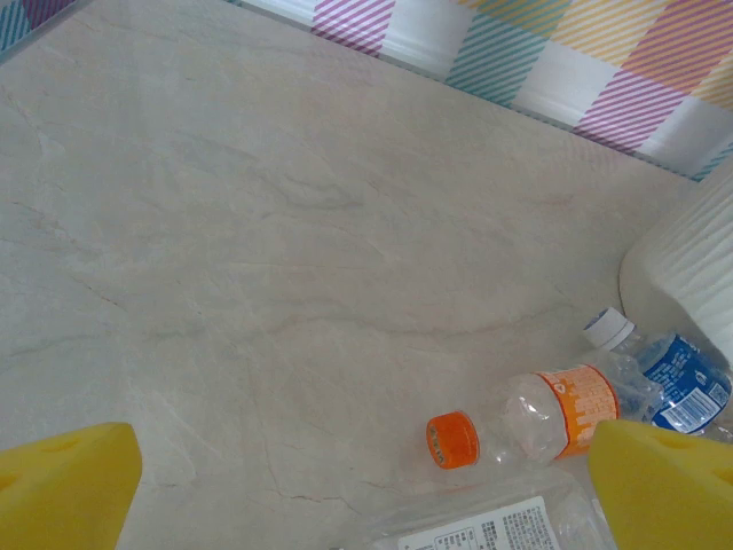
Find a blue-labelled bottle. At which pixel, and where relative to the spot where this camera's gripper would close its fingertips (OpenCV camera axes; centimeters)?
(678, 387), offset (21.2, 3.9, 20.4)

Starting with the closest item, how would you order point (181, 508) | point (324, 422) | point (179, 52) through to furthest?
point (181, 508) < point (324, 422) < point (179, 52)

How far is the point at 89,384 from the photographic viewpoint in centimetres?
25.8

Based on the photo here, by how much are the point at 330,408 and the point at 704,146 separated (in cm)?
57.1

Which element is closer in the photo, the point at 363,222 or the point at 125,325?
the point at 125,325

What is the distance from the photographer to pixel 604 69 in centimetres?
50.6

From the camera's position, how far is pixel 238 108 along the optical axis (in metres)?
0.420

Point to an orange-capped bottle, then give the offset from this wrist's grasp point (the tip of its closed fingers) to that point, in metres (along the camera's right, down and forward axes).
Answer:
[538, 418], offset (0.103, 0.047, 0.166)

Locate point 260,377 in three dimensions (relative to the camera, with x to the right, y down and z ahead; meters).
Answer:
(-0.063, 0.064, 0.286)

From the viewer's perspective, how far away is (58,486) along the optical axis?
70 mm

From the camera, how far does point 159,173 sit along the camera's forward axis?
354 mm

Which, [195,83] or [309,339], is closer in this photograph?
[309,339]

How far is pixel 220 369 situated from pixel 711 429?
33.4 centimetres

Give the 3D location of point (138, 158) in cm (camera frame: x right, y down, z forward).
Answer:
(-17.7, -9.4, 35.7)

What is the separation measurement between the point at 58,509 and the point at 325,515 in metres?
0.208

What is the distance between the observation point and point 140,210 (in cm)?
33.1

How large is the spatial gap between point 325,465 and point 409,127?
34.4 centimetres

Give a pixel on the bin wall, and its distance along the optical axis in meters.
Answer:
[687,251], 0.345 meters

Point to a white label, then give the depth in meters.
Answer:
(493, 528), 0.220 meters

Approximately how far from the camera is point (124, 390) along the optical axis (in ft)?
0.856

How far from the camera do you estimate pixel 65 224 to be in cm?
31.0
